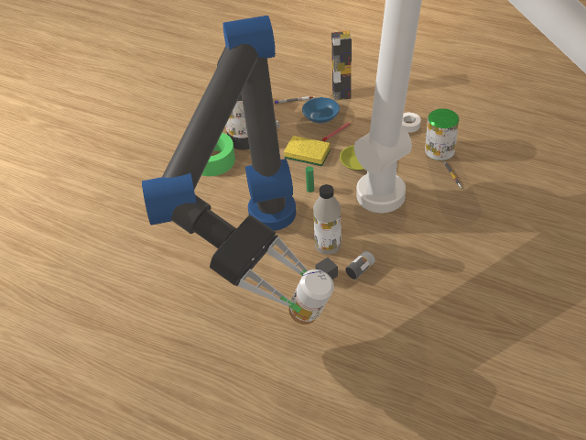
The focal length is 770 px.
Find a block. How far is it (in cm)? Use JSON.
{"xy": [328, 268], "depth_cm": 162.4}
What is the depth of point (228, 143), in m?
1.903
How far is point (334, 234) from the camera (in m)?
1.654
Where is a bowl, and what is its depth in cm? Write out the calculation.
Position in the image: (320, 110)
Opposite edges: (302, 110), (338, 110)
Span in pixels = 338 − 302 = 36 px
True span ≈ 9.5 cm
Distance = focal length × true span ÷ span in pixels = 770 × 9.5 ÷ 36 = 203.2 cm
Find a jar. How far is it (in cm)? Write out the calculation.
Position in the image: (311, 296)
Opposite edges: (295, 289), (325, 304)
Span in pixels = √((325 − 295)² + (304 − 289)²) = 34 px
True span ≈ 5.8 cm
Distance = focal length × true span ÷ span in pixels = 770 × 5.8 ÷ 34 = 131.4 cm
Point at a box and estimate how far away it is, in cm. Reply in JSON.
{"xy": [341, 65], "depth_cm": 200.1}
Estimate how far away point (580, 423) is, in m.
1.384
